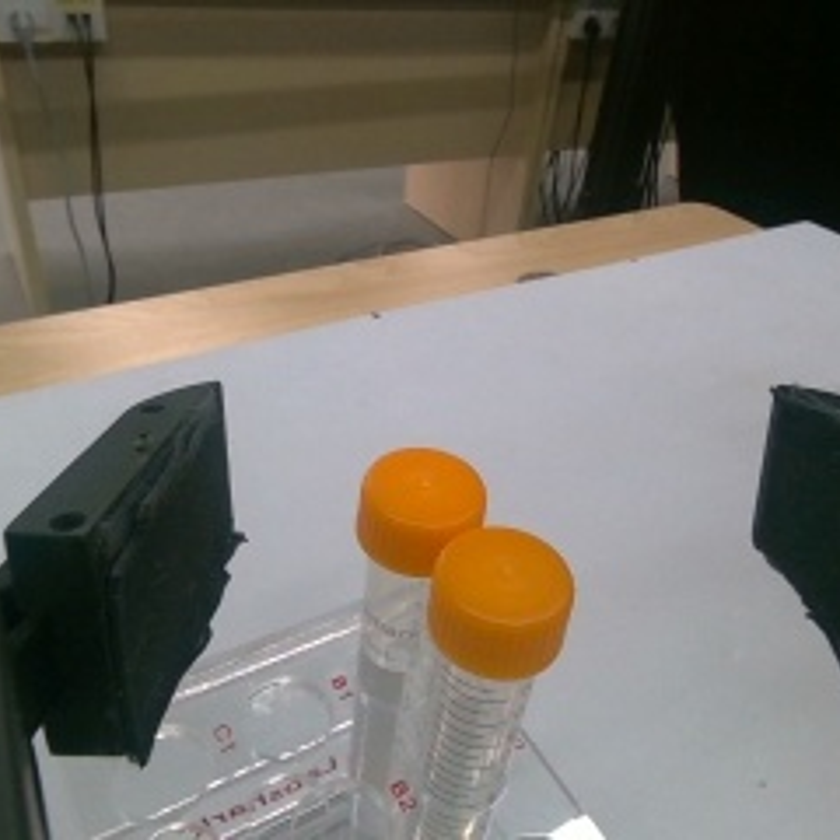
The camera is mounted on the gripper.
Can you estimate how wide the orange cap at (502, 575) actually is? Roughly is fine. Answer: Looks like 2 cm.
